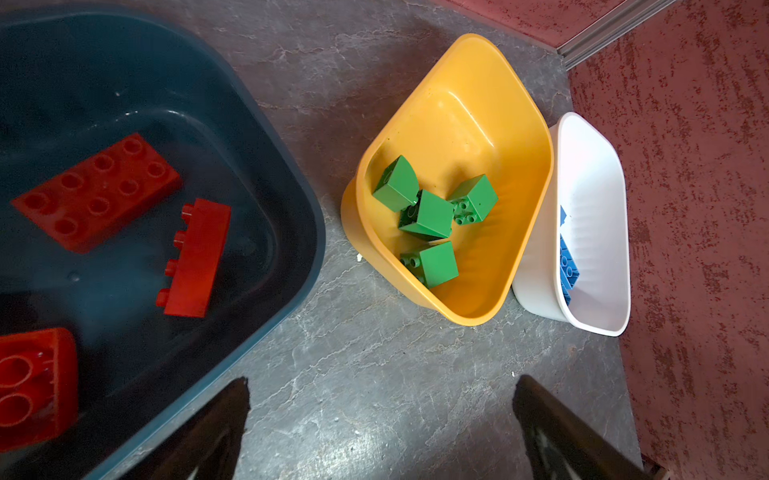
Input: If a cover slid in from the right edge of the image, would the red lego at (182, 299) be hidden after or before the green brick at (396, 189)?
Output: After.
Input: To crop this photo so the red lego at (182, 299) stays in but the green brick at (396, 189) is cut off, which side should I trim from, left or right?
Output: Right.
